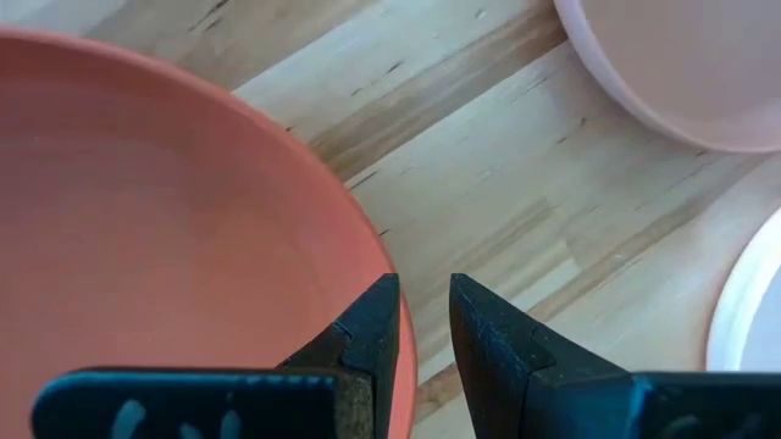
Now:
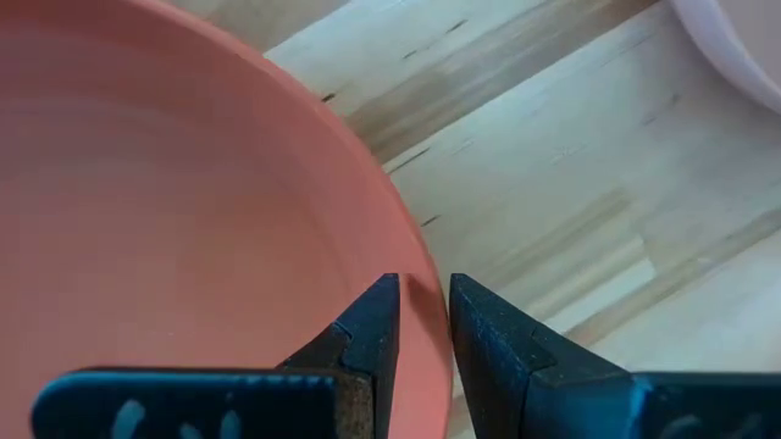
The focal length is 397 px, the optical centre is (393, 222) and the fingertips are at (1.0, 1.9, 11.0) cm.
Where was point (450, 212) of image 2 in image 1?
[402, 223]
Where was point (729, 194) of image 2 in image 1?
[633, 200]
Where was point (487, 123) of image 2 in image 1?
[425, 148]
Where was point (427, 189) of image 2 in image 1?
[381, 204]
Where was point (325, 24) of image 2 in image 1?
[283, 67]
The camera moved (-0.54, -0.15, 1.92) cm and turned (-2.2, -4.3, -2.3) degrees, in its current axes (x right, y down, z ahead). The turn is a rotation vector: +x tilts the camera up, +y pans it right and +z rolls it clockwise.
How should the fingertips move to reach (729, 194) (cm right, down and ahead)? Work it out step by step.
Same point in image 1: (633, 200)
Lens distortion: small
Corrected for the turn = (633, 200) rotated by (2.2, 4.3, 2.3) degrees = (677, 194)
Shift in x = 677 - 729 = -52 px
Pixels from centre = 677 - 393 = 284 px
Depth = (focal length * move right - pixels from centre * move ahead) / shift = (397 * (-0.54) - 284 * 1.92) / (-52) = (-214.38 - 545.28) / (-52) = -759.66 / (-52) = 14.6 cm
Right of the camera: about 12.6 cm
Down from the camera: about -1.1 cm
Offset = (right, down, depth) - fingertips = (12.6, -1.1, 14.6) - (1.0, 1.9, 11.0) = (11.6, -3.0, 3.6) cm
Would the fingertips close on that exact spot? no
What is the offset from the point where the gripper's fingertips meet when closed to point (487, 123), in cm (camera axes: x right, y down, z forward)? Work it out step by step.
Same point in image 1: (425, 148)
Lens distortion: small
Corrected for the turn = (425, 148) rotated by (2.2, 4.3, 2.3) degrees = (459, 133)
Shift in x = 459 - 487 = -28 px
Pixels from centre = 459 - 393 = 66 px
Depth = (focal length * move right - pixels from centre * move ahead) / shift = (397 * (-0.54) - 66 * 1.92) / (-28) = (-214.38 - 126.72) / (-28) = -341.1 / (-28) = 12.2 cm
Right of the camera = (x - centre x) * depth / focal length = (487 - 393) * 12.2 / 397 = 2.9 cm
Down from the camera = (y - centre y) * depth / focal length = (123 - 222) * 12.2 / 397 = -3.0 cm
Offset = (right, down, depth) - fingertips = (2.9, -3.0, 12.2) - (1.0, 1.9, 11.0) = (1.9, -4.9, 1.2) cm
Would the fingertips close on that exact spot? no
